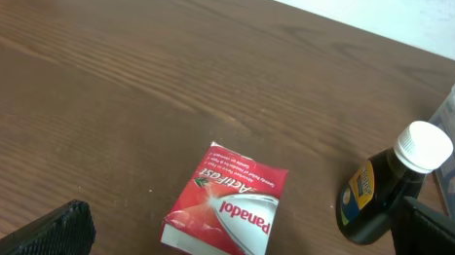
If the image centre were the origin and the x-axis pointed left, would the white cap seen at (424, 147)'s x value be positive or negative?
negative
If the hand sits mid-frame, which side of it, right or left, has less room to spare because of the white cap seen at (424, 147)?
right
